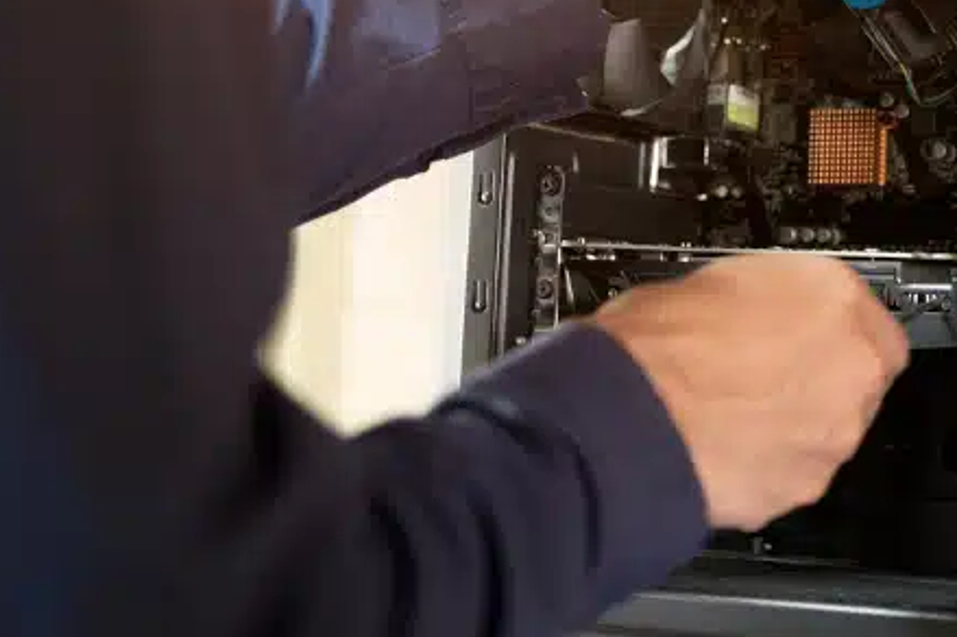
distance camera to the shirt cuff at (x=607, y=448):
0.792 m
